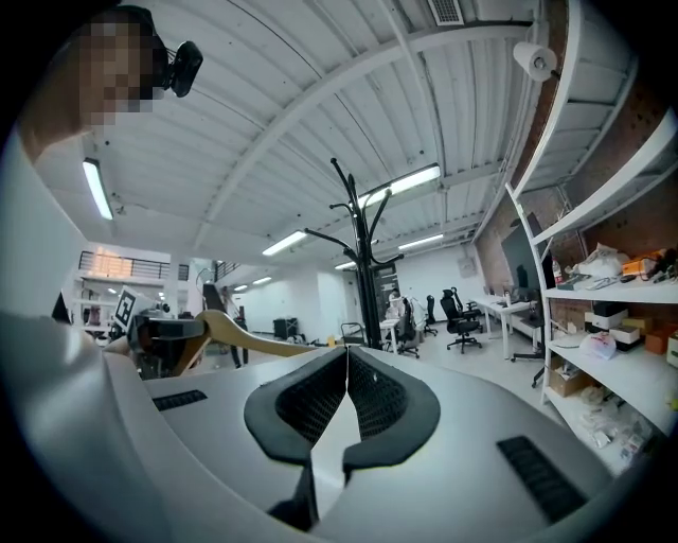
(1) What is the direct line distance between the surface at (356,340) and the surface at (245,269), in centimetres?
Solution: Roughly 383.2 cm
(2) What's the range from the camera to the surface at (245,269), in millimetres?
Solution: Roughly 4406 mm
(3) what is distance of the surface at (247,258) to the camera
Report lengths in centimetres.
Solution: Roughly 379.3 cm
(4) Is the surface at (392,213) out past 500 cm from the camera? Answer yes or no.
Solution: No
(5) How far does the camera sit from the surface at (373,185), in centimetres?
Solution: Roughly 218.8 cm
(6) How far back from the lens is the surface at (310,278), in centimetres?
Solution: Roughly 451.6 cm
